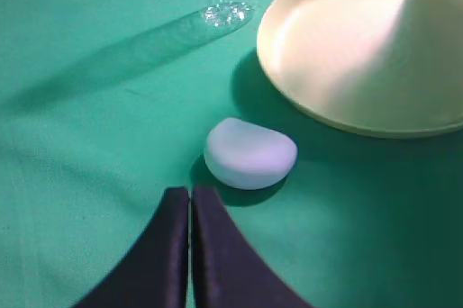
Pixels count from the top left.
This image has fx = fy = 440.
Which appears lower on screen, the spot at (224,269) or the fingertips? The spot at (224,269).
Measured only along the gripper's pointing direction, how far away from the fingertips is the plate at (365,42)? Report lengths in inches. 9.4 in.
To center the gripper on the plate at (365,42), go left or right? Right.
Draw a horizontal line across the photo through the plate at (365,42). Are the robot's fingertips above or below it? Below.
